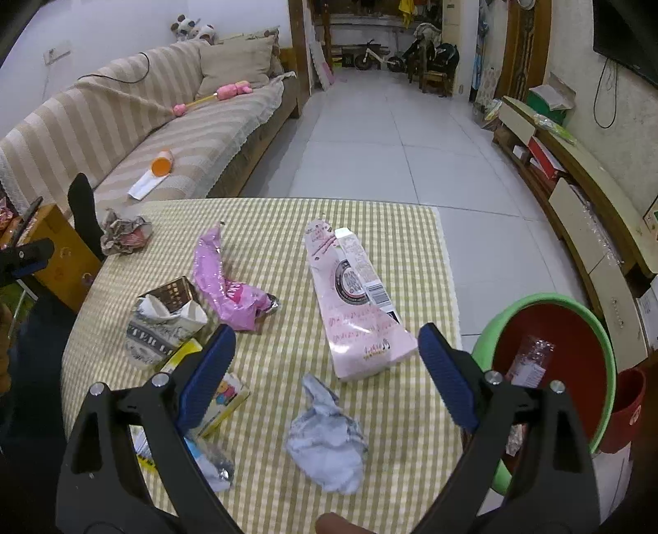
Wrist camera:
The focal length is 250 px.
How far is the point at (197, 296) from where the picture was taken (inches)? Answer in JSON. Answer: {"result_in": 10.7}
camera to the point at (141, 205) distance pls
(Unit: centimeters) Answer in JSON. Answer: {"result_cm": 49.9}
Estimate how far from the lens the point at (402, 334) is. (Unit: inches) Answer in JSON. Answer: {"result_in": 8.4}
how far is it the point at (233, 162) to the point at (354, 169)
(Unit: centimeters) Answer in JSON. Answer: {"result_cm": 64.6}
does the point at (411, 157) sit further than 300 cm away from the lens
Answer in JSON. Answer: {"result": false}
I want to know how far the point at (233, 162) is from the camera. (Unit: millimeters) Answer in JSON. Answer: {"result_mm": 777}
